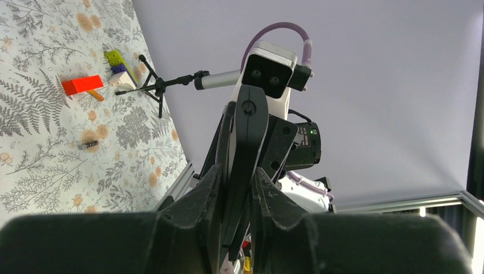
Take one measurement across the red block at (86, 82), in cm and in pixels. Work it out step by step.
Actual size ≈ 7.1 cm
Edges: (64, 89), (100, 79)
Size in the image = sqrt((100 - 64)^2 + (89 - 79)^2) = 37 px
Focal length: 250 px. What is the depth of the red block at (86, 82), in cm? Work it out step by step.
Depth = focal length * actual size / size in the image = 250 * 7.1 / 37 = 48.0 cm
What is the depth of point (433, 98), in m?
0.746
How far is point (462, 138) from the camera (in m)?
0.779
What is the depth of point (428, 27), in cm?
68.1
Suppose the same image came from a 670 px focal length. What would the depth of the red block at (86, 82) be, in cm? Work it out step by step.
Depth = focal length * actual size / size in the image = 670 * 7.1 / 37 = 128.6 cm
